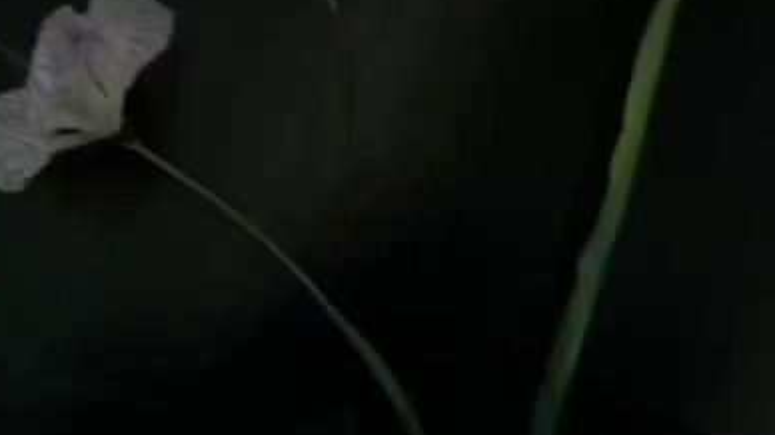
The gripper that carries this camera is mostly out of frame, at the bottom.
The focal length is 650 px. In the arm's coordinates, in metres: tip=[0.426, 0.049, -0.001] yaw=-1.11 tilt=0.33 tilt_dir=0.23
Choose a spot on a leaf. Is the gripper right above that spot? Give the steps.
Leaf: at (596, 272)
Going straight down, the gripper lands at: (491, 425)
Error right in the picture ≈ 0.017 m
Error up in the picture ≈ 0.025 m
Picture right, in the arm's axes = (cos(yaw), sin(yaw)) = (cos(-1.11), sin(-1.11)) = (0.445, -0.896)
Picture up, in the arm's axes = (-sin(yaw), cos(yaw)) = (0.896, 0.445)
Move = error right × picture right + error up × picture up = 0.017 × (0.445, -0.896) + 0.025 × (0.896, 0.445) = (0.030, -0.004) m
New position = tip + move = (0.426, 0.049) + (0.030, -0.004) = (0.456, 0.045) m
Length of the move = √(0.030² + (-0.004)²) = 0.030 m
Lined up (within 0.02 m)? 0.030 ≥ 0.02, so no
